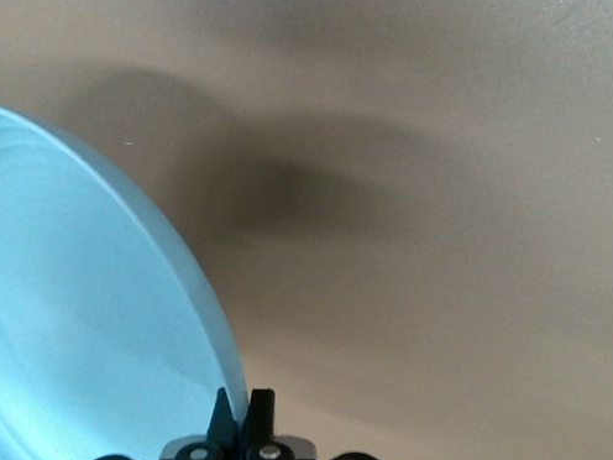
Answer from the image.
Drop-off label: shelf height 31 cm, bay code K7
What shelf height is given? 31 cm
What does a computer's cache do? It keeps frequently used data close at hand so it can be accessed faster.
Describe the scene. A light blue object with a curved rim fills the lower left, next to the black fingers of a gripper at the bottom edge. Behind them is a plain beige-grey surface with soft, overlapping shadows. The rest of the view is empty.
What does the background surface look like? A plain beige-grey surface
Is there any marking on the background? It is mostly plain, with soft dark shadows and a couple of tiny pale specks.
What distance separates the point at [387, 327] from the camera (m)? 0.297
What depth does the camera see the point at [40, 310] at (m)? 0.195
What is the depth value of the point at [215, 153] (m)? 0.274
